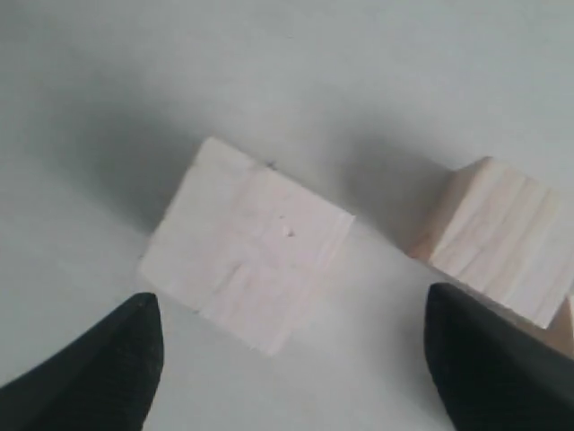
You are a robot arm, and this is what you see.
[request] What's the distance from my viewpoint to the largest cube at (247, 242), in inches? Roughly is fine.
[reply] 8
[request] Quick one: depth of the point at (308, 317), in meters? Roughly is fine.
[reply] 0.28
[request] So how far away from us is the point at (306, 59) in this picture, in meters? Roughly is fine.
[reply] 0.29
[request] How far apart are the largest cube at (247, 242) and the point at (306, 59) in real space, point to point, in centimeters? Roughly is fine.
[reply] 14
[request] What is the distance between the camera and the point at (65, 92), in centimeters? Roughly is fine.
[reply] 31
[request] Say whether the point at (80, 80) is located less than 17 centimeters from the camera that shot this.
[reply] No
